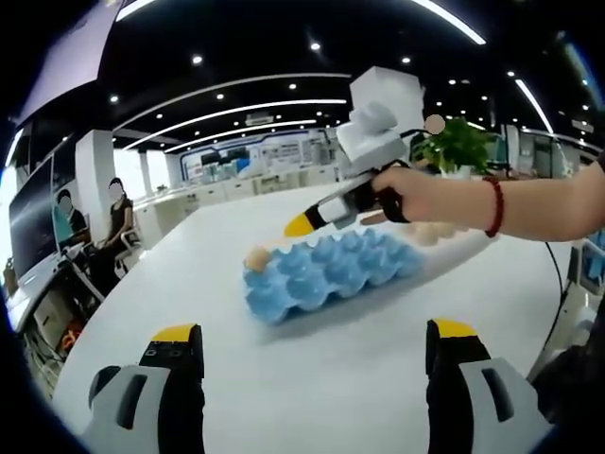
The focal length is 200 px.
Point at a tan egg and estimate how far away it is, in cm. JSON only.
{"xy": [257, 260], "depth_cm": 27.7}
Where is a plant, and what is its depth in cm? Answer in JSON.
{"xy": [460, 146], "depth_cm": 56.7}
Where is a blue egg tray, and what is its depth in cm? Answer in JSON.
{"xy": [299, 278], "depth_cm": 24.5}
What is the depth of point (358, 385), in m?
0.129
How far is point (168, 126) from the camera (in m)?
4.109
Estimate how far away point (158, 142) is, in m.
4.824
